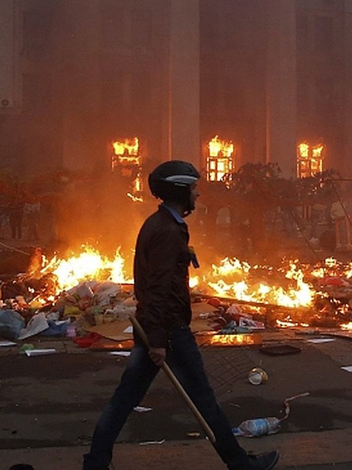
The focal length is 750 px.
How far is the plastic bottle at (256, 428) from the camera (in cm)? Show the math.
Opposite edges: (237, 430), (280, 424)
Real size ≈ 27.6 cm
Size in the image = √((280 − 237)² + (430 − 424)²) = 43 px
Depth = focal length × real size / size in the image = 750 × 27.6 / 43 = 481.4 cm
